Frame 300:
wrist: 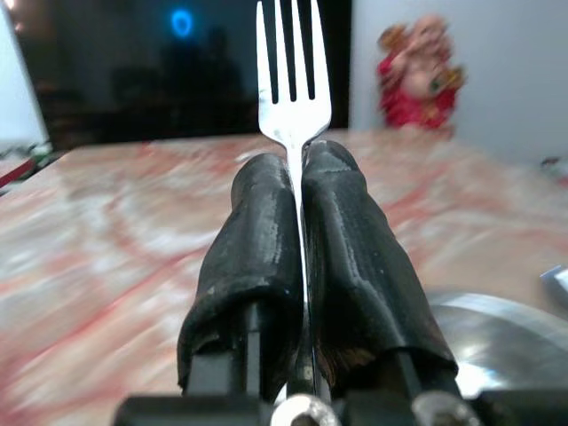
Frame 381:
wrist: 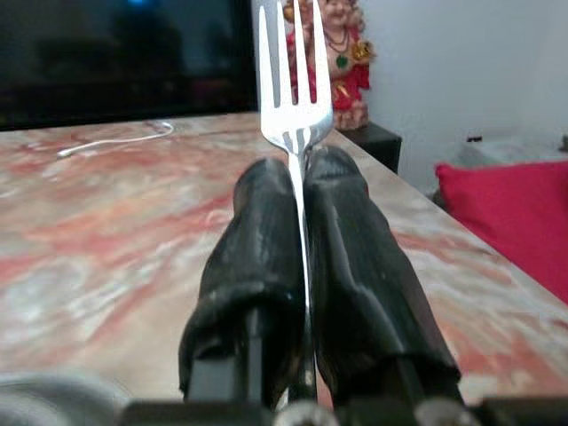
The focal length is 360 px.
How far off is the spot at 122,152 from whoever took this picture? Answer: I'd estimate 61.9 cm.
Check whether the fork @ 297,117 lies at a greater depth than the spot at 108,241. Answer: no
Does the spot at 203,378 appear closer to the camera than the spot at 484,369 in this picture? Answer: yes
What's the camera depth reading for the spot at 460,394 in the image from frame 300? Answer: Close to 6.1 cm.
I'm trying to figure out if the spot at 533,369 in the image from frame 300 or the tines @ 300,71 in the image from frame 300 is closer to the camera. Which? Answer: The tines @ 300,71 in the image from frame 300.
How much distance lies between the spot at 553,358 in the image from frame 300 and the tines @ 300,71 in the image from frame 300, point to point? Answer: It's about 18.9 cm.
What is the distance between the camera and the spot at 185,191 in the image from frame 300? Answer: Maybe 53.4 cm.
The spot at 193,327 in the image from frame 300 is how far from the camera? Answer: I'd estimate 7.1 cm.
